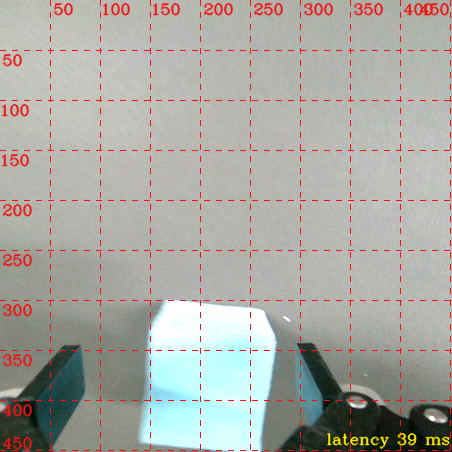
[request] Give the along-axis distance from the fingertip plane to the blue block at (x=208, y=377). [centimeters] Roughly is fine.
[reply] 2 cm more.
